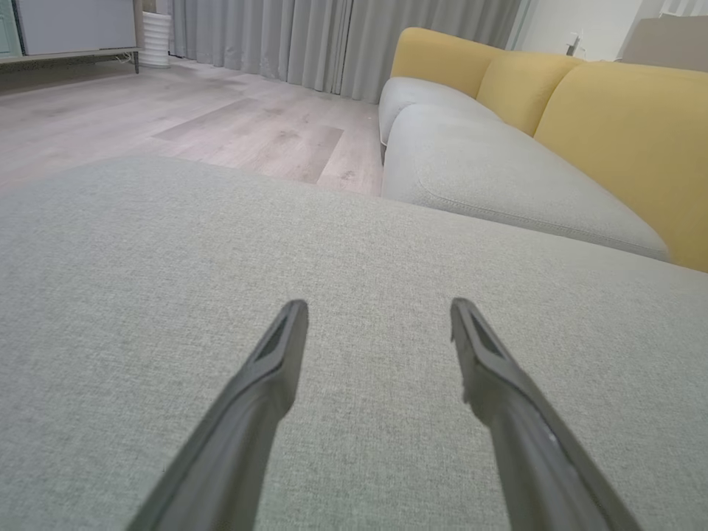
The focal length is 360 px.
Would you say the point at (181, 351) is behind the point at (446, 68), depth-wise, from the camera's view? no
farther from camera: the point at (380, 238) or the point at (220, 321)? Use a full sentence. Between the point at (380, 238) and the point at (220, 321), the one lying at greater depth is the point at (380, 238).
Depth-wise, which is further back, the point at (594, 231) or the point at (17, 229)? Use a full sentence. For the point at (594, 231) versus the point at (17, 229), the deeper object is the point at (594, 231).
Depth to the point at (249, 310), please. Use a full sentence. The camera is separated from the point at (249, 310) by 23.8 cm.
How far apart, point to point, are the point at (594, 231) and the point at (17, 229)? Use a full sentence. In the real scene, the point at (594, 231) and the point at (17, 229) are separated by 79.4 cm, point to point.
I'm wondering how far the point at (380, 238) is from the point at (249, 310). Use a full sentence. As the crow flies, the point at (249, 310) to the point at (380, 238) is 15.3 cm.
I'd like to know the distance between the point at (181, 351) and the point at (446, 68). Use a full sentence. The distance of the point at (181, 351) from the point at (446, 68) is about 288.6 cm.
